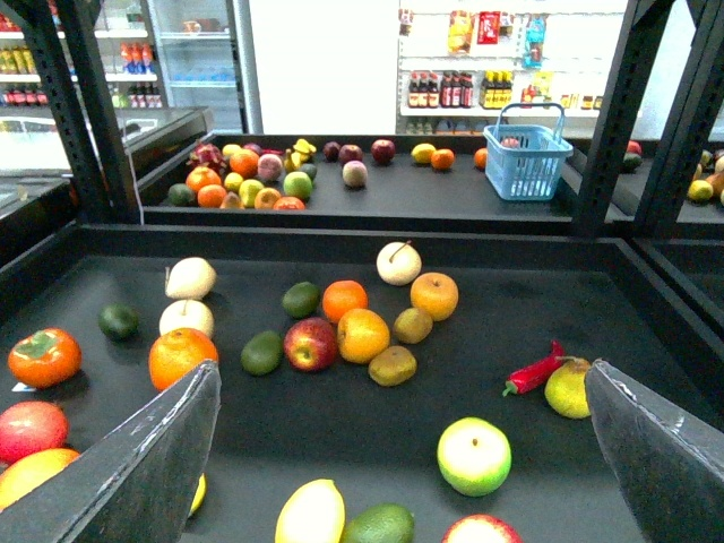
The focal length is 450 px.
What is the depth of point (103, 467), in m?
0.07
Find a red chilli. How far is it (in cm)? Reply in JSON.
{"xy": [531, 371], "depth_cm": 65.7}
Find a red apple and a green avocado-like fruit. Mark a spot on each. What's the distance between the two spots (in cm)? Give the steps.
Red apple: at (309, 345), depth ≈ 65.9 cm
Green avocado-like fruit: at (384, 525), depth ≈ 44.3 cm
Offset in the image plane ≈ 17.6 cm
Depth offset = 65.9 − 44.3 = 21.6 cm
Total distance = √(offset in the image plane² + depth offset²) = √(17.6² + 21.6²) = 27.9 cm
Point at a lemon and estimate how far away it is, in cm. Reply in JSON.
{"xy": [311, 510], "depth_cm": 44.6}
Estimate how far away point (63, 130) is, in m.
0.88
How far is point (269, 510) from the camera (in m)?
0.51
